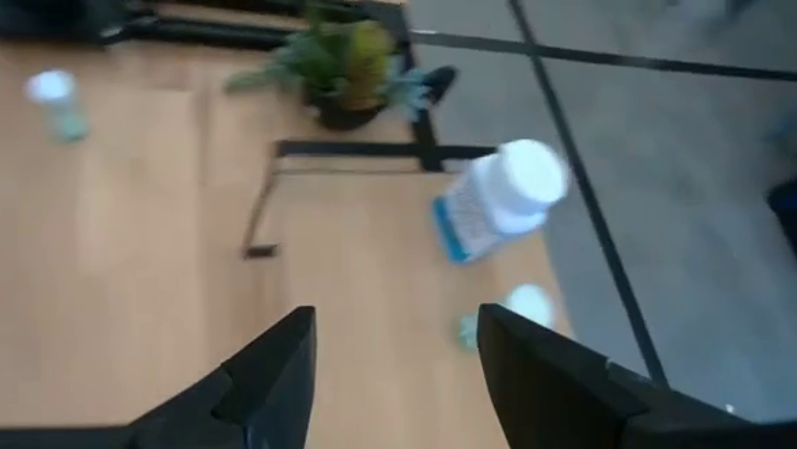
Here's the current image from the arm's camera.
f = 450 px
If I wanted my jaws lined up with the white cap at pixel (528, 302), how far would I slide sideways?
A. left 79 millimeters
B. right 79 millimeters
B. right 79 millimeters
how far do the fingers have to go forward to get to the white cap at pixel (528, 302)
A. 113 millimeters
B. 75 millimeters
A. 113 millimeters
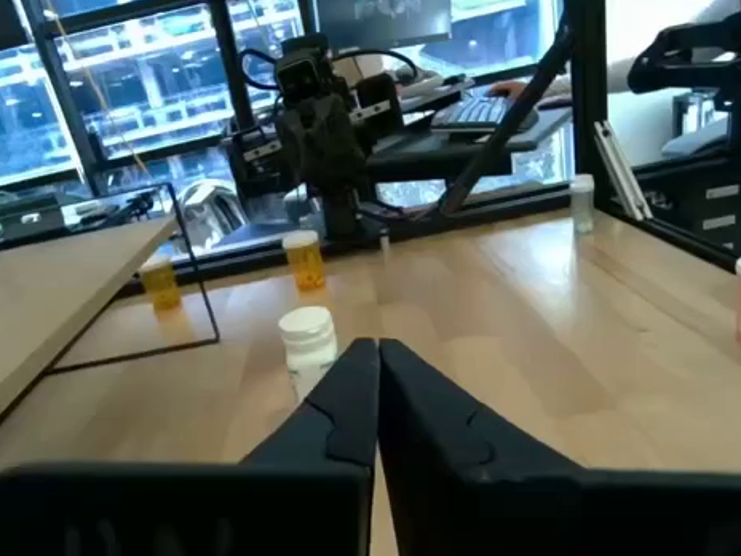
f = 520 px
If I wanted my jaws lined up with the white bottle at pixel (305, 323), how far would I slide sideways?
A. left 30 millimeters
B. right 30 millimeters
A. left 30 millimeters
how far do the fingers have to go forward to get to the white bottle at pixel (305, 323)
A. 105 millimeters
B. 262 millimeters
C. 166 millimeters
B. 262 millimeters
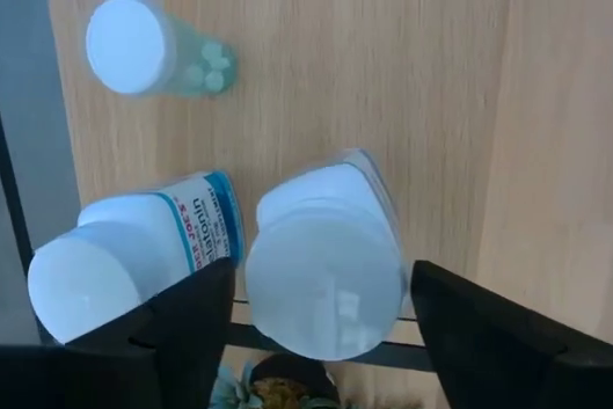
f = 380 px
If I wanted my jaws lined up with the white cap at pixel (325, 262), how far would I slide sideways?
Left 2 millimeters.
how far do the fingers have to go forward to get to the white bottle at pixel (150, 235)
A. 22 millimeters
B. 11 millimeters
B. 11 millimeters
